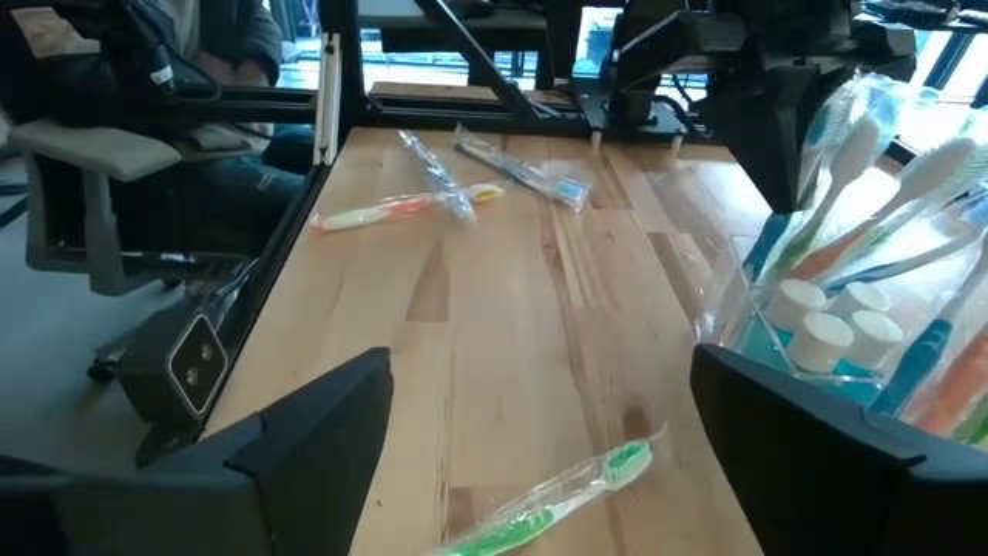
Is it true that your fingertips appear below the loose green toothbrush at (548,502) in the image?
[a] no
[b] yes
a
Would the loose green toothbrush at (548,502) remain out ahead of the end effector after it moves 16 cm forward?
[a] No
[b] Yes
a
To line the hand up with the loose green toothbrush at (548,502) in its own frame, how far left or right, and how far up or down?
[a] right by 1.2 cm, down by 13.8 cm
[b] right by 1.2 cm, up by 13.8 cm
a
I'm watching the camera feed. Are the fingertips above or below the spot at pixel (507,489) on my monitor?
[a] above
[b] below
a
